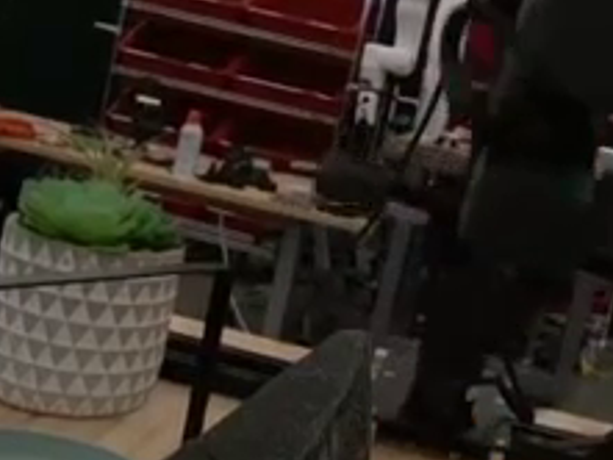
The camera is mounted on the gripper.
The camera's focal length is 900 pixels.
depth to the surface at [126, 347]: 683 millimeters
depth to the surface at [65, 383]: 673 millimeters
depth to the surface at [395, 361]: 740 millimeters
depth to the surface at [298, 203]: 2929 millimeters
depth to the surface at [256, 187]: 3095 millimeters
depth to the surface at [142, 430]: 678 millimeters
